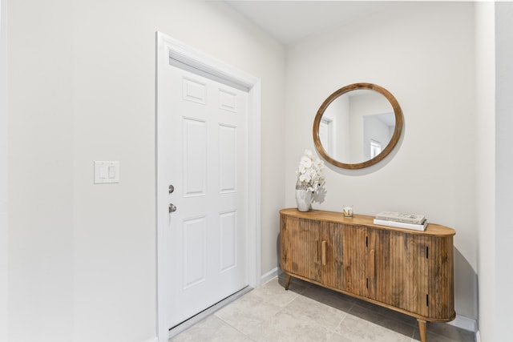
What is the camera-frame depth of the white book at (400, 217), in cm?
173.7
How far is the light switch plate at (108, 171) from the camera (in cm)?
135.3
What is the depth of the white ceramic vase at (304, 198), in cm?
229.5
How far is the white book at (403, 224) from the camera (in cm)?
167.9
